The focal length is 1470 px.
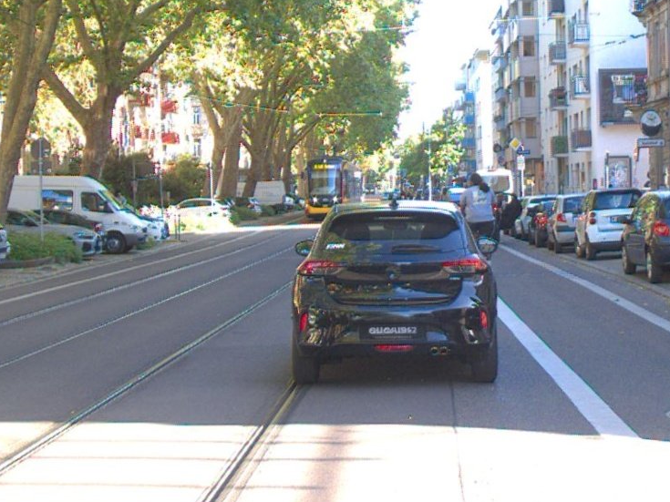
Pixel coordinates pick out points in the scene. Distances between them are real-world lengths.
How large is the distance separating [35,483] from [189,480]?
83 cm

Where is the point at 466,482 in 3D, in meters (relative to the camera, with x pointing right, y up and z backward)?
(0.71, -1.19, -7.92)

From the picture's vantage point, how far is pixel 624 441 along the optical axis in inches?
370

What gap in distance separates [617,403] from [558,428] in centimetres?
141

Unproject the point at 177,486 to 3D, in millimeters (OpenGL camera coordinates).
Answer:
(-842, -1199, -8006)

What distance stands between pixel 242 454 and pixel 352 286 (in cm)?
264

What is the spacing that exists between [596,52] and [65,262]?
42322mm

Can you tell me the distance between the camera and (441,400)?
11.0 metres

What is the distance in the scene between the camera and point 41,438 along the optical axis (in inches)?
390

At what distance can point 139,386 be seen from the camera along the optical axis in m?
12.6

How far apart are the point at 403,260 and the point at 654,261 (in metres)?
13.8

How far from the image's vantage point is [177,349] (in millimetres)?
15500

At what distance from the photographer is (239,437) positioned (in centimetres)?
953

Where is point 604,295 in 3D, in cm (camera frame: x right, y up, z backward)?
(414, -66, -2239)

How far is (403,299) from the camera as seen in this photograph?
1131cm

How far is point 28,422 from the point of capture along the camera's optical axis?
34.7ft

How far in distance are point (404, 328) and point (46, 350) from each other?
6.03 metres

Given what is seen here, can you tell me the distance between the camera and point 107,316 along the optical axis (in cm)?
2062
